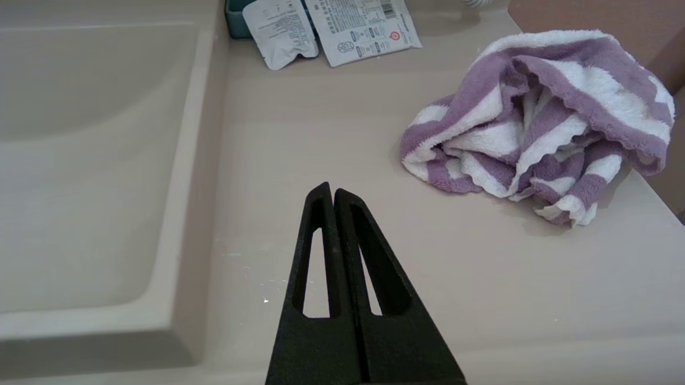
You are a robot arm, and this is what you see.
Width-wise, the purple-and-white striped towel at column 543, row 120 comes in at 0.151 meters.
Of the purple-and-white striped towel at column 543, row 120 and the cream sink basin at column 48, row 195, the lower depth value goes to the purple-and-white striped towel.
